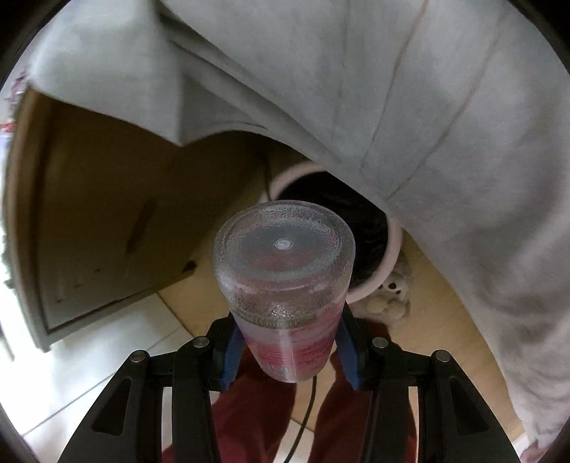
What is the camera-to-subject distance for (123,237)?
0.220 metres

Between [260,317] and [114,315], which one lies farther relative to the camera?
[114,315]

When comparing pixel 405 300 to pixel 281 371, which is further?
pixel 405 300

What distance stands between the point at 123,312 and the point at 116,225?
1.812 ft

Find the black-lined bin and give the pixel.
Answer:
(356,227)

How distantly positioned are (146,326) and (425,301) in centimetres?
80.1

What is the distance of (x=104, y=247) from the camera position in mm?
194

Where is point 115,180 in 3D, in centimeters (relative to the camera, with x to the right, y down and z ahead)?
(-15.8, -5.6, 15.4)

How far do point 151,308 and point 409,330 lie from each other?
792 millimetres

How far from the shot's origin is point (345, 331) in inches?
3.28

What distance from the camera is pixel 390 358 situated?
2.49 inches

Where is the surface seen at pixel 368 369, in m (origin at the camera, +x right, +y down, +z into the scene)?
(0.029, 0.046, 0.065)

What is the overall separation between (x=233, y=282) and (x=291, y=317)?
0.020m

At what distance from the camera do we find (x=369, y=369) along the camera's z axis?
0.215 ft

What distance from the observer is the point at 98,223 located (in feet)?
0.540

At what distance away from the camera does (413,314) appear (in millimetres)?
423

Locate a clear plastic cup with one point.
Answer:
[283, 281]

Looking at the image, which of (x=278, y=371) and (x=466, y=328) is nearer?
(x=278, y=371)

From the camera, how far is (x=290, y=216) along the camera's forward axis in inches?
3.36
